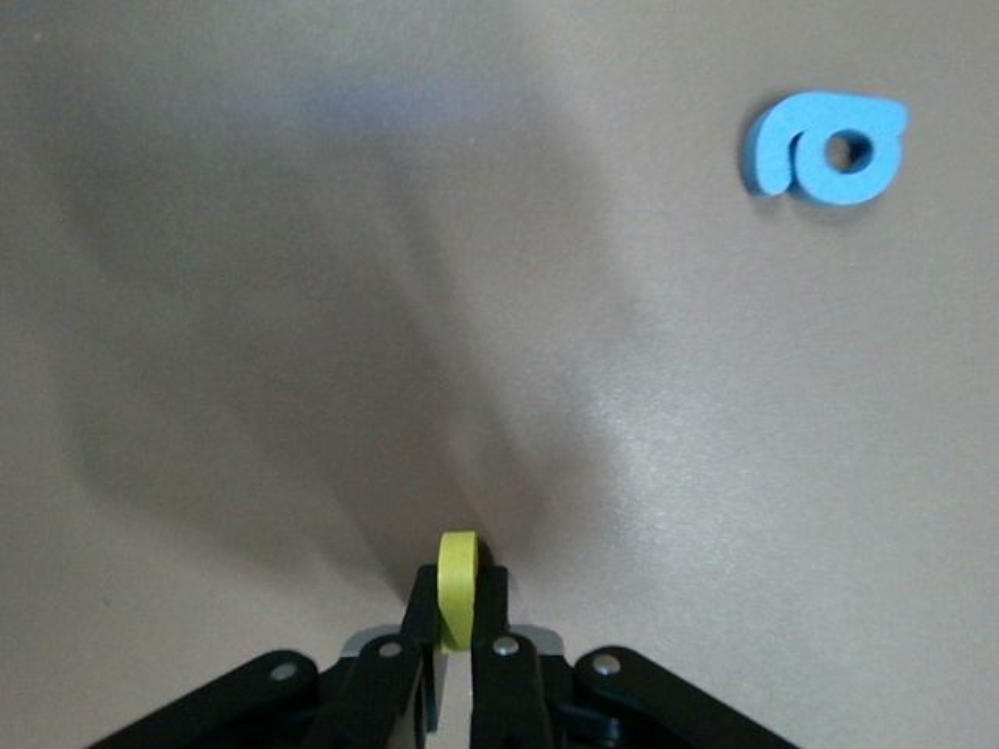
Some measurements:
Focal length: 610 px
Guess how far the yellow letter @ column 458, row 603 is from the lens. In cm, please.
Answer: About 14.2 cm.
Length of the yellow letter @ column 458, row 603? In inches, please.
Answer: About 1.1 in.
